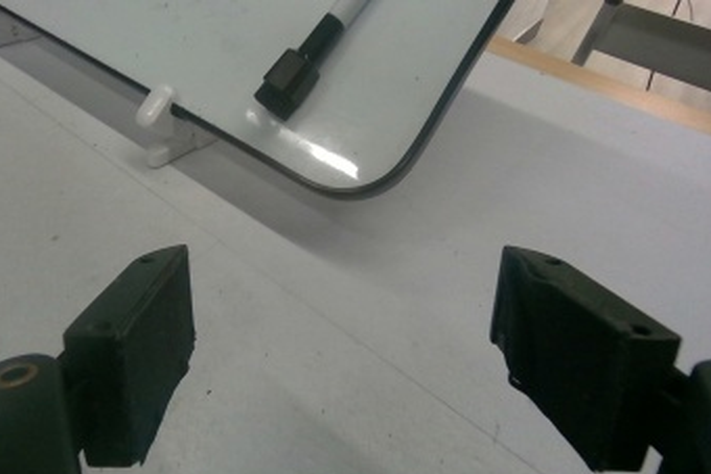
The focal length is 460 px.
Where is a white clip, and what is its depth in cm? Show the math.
Position in the image: (180, 138)
Opposite edges: (152, 91), (183, 155)
Apparent span = √((183 - 152)² + (155 - 91)²) = 71 px
Physical span ≈ 3.6 cm
Distance = focal length × physical span / apparent span = 460 × 3.6 / 71 = 23.3 cm
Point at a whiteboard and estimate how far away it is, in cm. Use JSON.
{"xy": [203, 46], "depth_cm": 21.5}
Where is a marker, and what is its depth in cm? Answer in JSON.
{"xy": [291, 76], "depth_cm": 18.3}
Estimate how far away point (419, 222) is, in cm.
22.4
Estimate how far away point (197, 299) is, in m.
0.18
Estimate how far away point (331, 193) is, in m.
0.18
